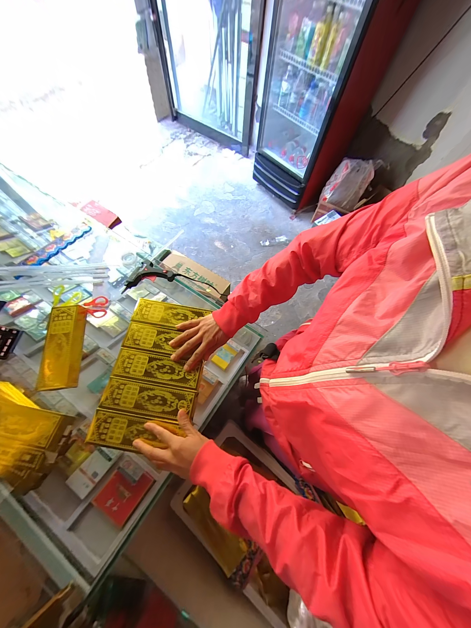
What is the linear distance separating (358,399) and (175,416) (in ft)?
1.20

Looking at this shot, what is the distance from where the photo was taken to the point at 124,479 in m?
0.44

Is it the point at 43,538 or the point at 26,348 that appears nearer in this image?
the point at 43,538

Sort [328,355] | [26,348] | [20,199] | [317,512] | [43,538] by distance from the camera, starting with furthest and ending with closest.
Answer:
1. [20,199]
2. [26,348]
3. [43,538]
4. [317,512]
5. [328,355]

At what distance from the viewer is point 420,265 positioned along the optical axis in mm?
189

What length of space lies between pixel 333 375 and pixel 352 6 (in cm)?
201.0

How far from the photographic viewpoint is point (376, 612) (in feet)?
0.60

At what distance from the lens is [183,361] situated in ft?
1.52

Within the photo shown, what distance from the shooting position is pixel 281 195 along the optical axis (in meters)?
1.69

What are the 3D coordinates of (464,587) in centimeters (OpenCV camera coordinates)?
(13.1, 15.6, 11.4)

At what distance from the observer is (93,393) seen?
1.746 ft

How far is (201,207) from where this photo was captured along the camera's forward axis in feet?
5.69

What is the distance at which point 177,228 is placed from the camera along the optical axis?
1633mm

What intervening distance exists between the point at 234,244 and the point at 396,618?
169.0 cm

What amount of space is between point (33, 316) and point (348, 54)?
2129 mm

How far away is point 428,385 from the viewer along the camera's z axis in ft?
0.50

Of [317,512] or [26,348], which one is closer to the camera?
[317,512]

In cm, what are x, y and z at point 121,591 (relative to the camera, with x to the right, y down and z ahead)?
(-28.9, 70.3, 50.4)

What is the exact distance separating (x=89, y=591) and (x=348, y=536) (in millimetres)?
458

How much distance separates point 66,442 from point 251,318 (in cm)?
45.4

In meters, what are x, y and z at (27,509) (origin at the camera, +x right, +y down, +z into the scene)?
(-0.409, 0.384, 0.391)

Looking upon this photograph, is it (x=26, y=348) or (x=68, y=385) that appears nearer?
(x=68, y=385)

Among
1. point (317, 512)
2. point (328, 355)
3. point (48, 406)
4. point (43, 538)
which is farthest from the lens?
point (48, 406)
